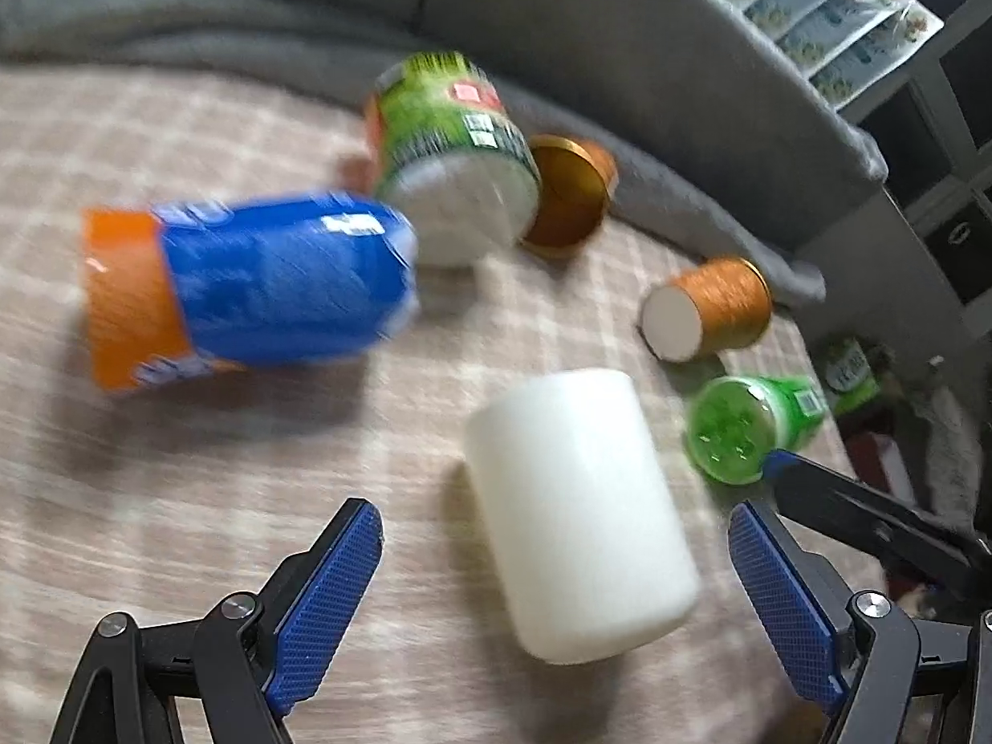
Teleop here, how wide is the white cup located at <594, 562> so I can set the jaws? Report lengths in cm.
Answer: Roughly 6 centimetres
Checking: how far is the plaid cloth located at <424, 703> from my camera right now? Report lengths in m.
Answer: Roughly 0.14 metres
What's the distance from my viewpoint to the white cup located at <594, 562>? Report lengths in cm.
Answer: Roughly 14 centimetres
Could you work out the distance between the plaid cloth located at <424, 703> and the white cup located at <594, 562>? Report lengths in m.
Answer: Roughly 0.08 metres
